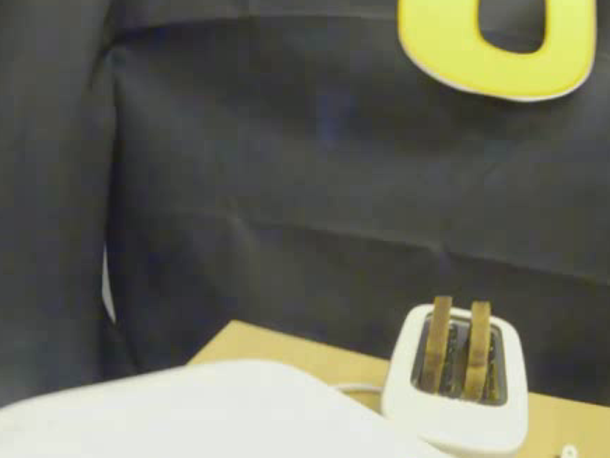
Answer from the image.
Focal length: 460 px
What's nearer the camera in this picture, the spot at (584,238) or the spot at (66,210)?
Answer:
The spot at (584,238) sits closer.
Let me check the distance from the spot at (24,10) to the spot at (53,352). Roughly is fine.
Answer:
Somewhere around 74 cm.
Which one's nearer, the spot at (24,10) or the spot at (53,352)?
Answer:
The spot at (24,10) is closest.
Give me the depth of the spot at (252,116). Roughly is fine.
Answer:
Estimated at 74 cm.
The spot at (59,203) — depth? Roughly is fine.
Answer:
73 cm or so.
How far does the camera sit from the spot at (462,390)? Roughly is fine.
Answer:
The depth is 38 cm.
Can you estimate how far the spot at (252,116) is from the spot at (462,390)? Roughly is fine.
Answer:
Looks like 58 cm.
